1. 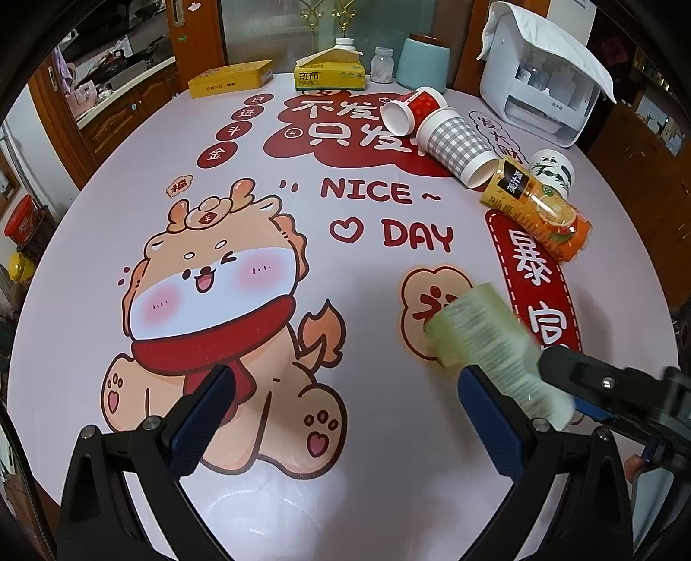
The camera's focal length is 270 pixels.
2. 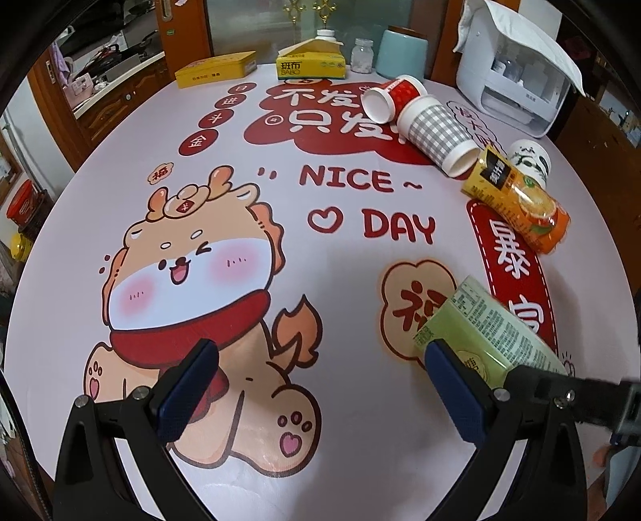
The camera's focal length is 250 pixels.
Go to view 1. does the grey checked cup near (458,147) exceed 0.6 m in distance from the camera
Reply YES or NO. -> NO
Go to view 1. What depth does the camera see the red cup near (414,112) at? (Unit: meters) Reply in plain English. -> That's 0.28 m.
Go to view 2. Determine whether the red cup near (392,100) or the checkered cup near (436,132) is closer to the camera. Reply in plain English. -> Should be the checkered cup.
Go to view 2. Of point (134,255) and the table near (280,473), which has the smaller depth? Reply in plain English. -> It looks like the table near (280,473) is nearer.
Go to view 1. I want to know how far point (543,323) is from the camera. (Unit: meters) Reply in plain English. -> 0.20 m or so.
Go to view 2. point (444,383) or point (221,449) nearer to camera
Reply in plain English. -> Point (444,383) sits closer.
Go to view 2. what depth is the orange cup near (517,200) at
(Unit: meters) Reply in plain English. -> 0.18 m or so.
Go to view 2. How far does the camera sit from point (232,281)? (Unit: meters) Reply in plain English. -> Close to 0.18 m.
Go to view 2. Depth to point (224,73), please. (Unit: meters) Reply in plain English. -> Point (224,73) sits about 0.38 m away.
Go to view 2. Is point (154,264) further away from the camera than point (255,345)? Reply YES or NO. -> YES
